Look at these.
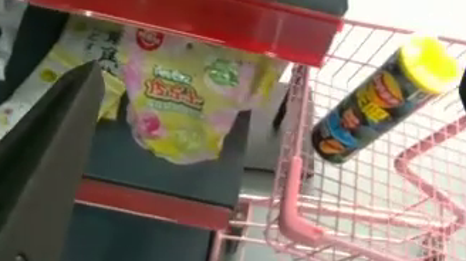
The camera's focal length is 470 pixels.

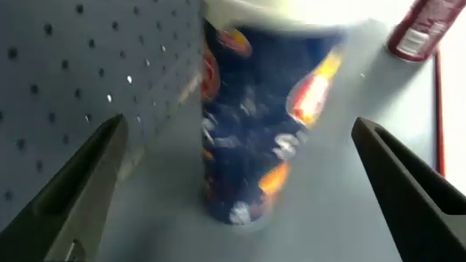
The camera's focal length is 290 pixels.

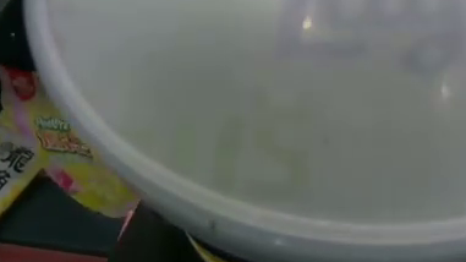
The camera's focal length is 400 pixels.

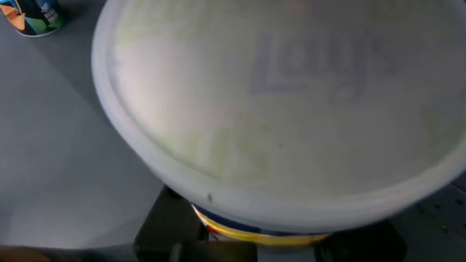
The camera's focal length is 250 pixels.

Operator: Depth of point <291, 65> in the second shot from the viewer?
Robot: 121 millimeters.
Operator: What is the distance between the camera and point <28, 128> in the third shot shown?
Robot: 470 millimeters.
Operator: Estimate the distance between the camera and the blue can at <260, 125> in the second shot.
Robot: 151 millimeters.
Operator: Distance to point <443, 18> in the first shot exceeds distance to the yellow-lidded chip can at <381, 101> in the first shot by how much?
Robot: 1322 millimeters.
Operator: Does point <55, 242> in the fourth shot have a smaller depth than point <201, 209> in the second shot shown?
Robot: Yes.
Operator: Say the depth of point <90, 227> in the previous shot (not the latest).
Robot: 545 millimeters.
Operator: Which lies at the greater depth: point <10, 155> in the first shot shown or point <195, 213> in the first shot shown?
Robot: Point <195, 213> in the first shot shown.
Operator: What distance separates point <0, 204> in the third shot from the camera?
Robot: 548 millimeters.
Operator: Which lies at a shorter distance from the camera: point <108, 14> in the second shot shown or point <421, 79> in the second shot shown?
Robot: Point <108, 14> in the second shot shown.
